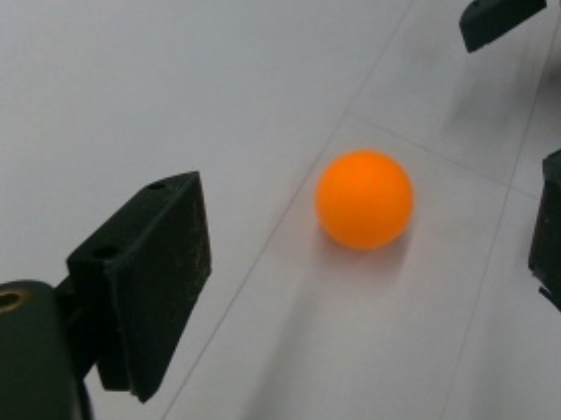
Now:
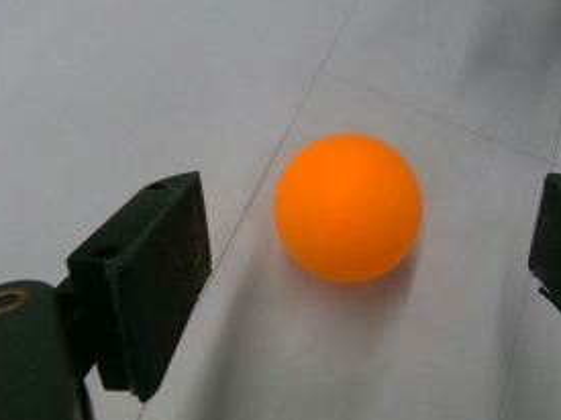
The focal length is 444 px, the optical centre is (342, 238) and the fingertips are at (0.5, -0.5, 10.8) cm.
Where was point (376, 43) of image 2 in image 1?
[386, 97]
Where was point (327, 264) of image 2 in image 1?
[350, 231]
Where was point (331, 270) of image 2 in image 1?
[352, 236]
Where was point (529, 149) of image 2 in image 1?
[493, 176]
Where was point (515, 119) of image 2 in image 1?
[483, 154]
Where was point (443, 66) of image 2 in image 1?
[433, 115]
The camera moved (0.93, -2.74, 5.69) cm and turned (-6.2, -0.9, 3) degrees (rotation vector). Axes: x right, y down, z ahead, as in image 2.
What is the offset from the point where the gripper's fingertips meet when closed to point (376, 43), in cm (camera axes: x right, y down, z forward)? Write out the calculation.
Same point in image 1: (386, 97)
Lens distortion: small
With the camera's turn undone = (386, 97) rotated by (6.2, 0.9, -3) degrees = (386, 39)
Disparity in x = 386 - 376 = 10 px
Pixels from centre = 386 - 342 = 44 px
Depth = (focal length × move right - pixels from centre × move ahead) / disparity = (444 × 0.93 - 44 × 5.69) / 10 = (412.92 - 250.36) / 10 = 162.56 / 10 = 16.3 cm
Right of the camera = (x - centre x) × depth / focal length = (376 - 342) × 16.3 / 444 = 1.2 cm
Down from the camera = (y - centre y) × depth / focal length = (43 - 238) × 16.3 / 444 = -7.2 cm
From the fingertips = (right, down, depth) - fingertips = (1.2, -7.2, 16.3) - (0.5, -0.5, 10.8) = (0.7, -6.7, 5.5) cm
Is that point where the fingertips would close? no
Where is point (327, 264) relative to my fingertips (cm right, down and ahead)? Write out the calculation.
Same point in image 1: (350, 231)
Lens distortion: small
With the camera's turn undone = (350, 231) rotated by (6.2, 0.9, -3) degrees = (355, 182)
Disparity in y = 182 - 264 = -82 px
Pixels from centre = 182 - 238 = -56 px
Depth = (focal length × move down - pixels from centre × move ahead) / disparity = (444 × (-2.74) - (-56) × 5.69) / (-82) = (-1216.56 - (-318.64)) / (-82) = -897.92 / (-82) = 11.0 cm
Right of the camera = (x - centre x) × depth / focal length = (327 - 342) × 11.0 / 444 = -0.4 cm
Down from the camera = (y - centre y) × depth / focal length = (264 - 238) × 11.0 / 444 = 0.6 cm
From the fingertips = (right, down, depth) - fingertips = (-0.4, 0.6, 11.0) - (0.5, -0.5, 10.8) = (-0.9, 1.1, 0.2) cm
Is that point where the fingertips would close? maybe
